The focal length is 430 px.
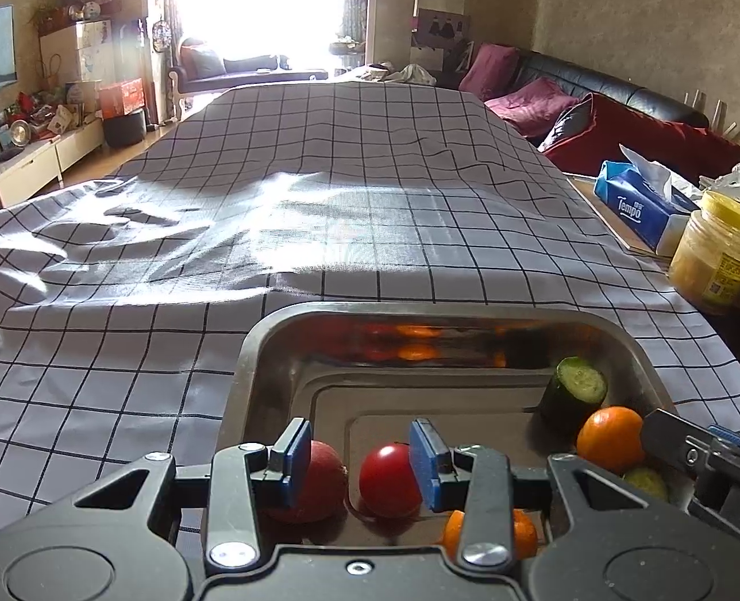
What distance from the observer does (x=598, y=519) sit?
0.062 metres

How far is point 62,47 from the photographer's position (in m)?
2.492

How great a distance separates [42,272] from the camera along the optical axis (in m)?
0.323

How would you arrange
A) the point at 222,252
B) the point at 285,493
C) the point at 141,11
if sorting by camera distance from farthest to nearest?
1. the point at 141,11
2. the point at 222,252
3. the point at 285,493

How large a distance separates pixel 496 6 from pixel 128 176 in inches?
152.70

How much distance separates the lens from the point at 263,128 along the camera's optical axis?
0.585 meters

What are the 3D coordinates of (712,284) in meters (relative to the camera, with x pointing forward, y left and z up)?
(0.317, -0.331, 0.022)

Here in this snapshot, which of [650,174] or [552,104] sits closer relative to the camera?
[650,174]

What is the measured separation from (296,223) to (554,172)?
425mm

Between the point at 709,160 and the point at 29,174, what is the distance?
3.420 meters

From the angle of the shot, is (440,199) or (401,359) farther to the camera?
(440,199)

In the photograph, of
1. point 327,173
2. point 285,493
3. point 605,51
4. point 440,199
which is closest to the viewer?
point 285,493

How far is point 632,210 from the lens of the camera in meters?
0.448

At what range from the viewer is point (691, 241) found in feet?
1.093

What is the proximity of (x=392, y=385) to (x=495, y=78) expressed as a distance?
3.238 meters

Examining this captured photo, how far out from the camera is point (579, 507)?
6.8 cm

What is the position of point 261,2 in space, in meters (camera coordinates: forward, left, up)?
(3.375, 1.037, 2.960)

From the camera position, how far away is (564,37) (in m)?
2.349

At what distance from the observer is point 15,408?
0.687ft

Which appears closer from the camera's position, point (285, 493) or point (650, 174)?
point (285, 493)

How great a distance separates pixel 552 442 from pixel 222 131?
59.0cm

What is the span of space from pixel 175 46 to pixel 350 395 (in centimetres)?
460.5

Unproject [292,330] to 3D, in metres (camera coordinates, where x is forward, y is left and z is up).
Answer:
(0.247, 0.045, -0.017)
